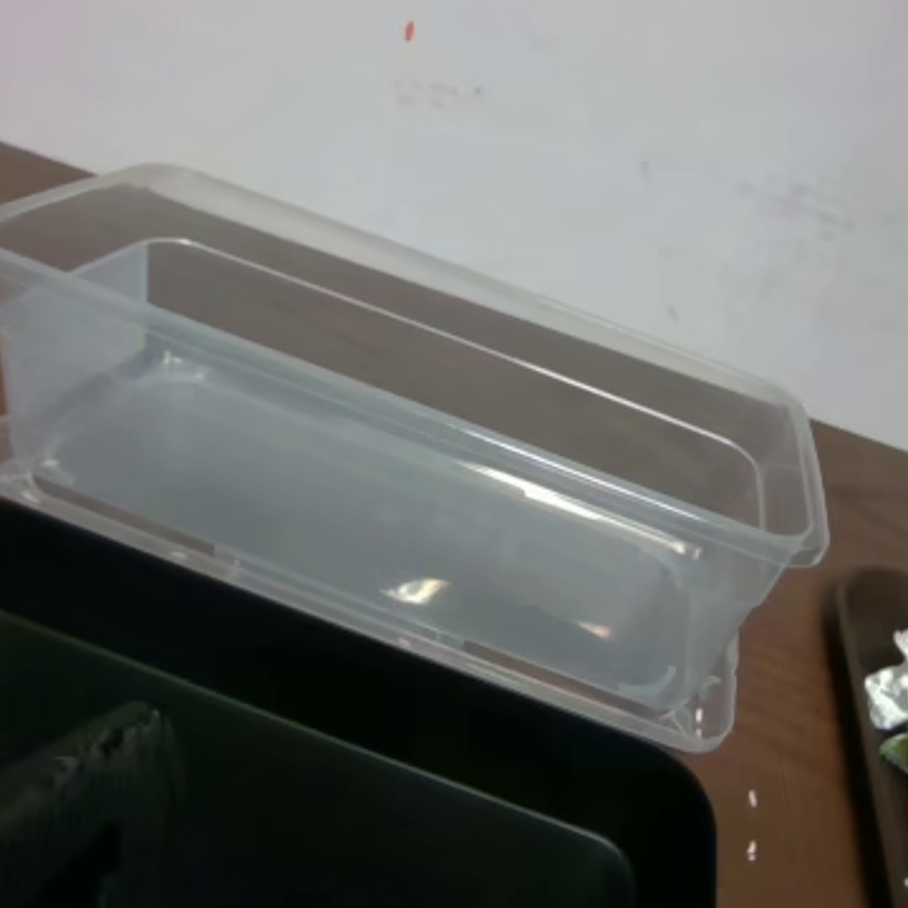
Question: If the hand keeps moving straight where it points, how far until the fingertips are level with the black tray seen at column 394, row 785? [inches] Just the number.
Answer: 4.9

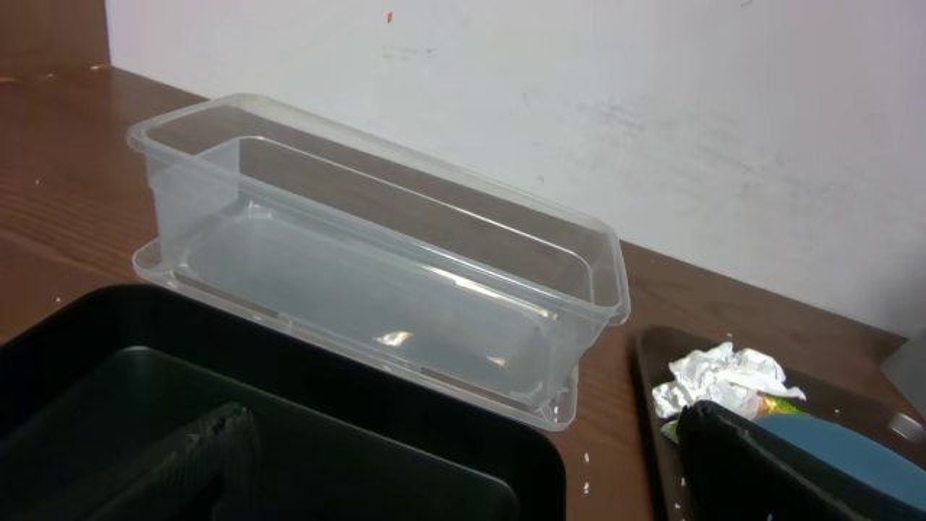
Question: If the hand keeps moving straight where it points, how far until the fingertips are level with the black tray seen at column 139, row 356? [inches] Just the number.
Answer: 5.8

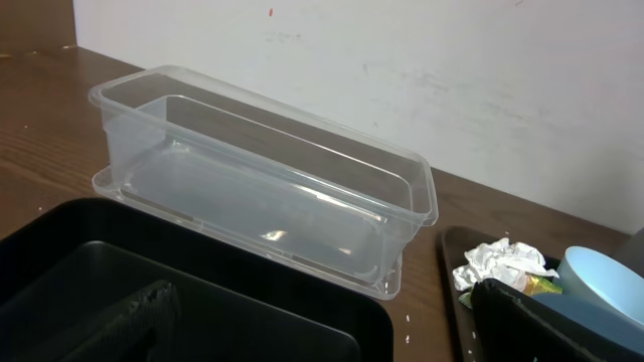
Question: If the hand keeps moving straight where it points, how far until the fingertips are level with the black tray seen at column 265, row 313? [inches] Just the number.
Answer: 4.9

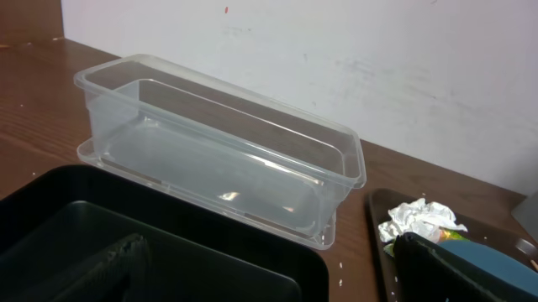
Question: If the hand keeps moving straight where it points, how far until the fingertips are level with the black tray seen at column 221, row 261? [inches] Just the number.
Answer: 4.8

